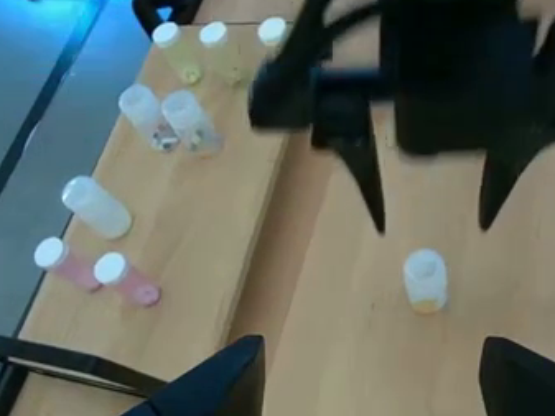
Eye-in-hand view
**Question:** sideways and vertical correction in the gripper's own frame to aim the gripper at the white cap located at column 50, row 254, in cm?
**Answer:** 23.7 centimeters left; 7.6 centimeters down

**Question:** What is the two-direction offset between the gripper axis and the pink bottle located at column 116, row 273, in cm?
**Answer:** 17.3 centimeters left; 8.3 centimeters down

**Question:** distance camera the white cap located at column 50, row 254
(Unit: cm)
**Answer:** 43.5 centimeters

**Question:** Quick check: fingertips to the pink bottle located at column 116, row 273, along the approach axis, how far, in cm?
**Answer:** 29.2 centimeters

